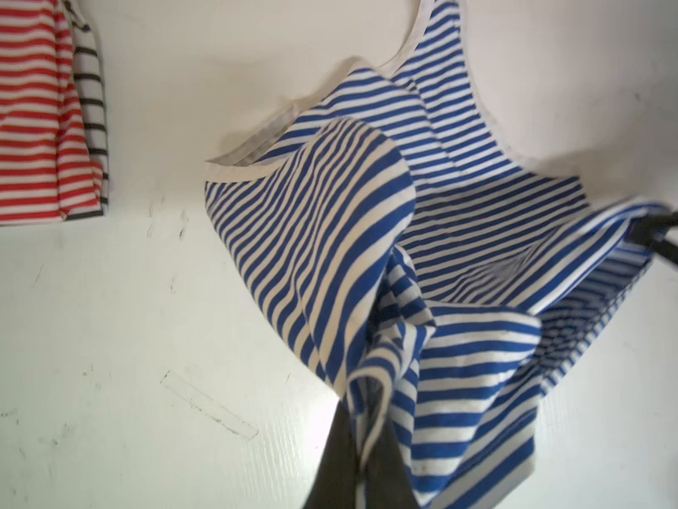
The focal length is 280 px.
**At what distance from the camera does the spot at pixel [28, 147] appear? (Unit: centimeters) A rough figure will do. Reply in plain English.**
22 centimetres.

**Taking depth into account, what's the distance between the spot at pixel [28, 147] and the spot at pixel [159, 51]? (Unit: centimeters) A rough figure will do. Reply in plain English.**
About 12 centimetres.

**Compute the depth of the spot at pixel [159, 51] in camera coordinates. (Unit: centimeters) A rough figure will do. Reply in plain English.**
It's 25 centimetres away.

